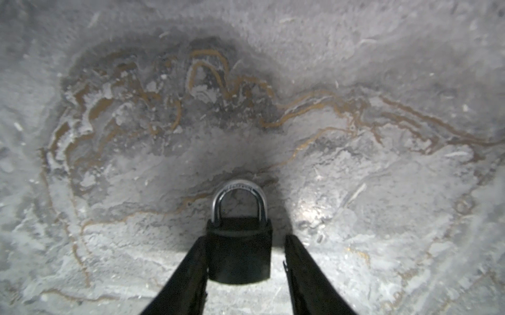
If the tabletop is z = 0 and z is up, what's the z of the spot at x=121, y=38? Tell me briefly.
Its height is 0.0 cm.
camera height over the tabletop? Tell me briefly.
It's 8.1 cm up.
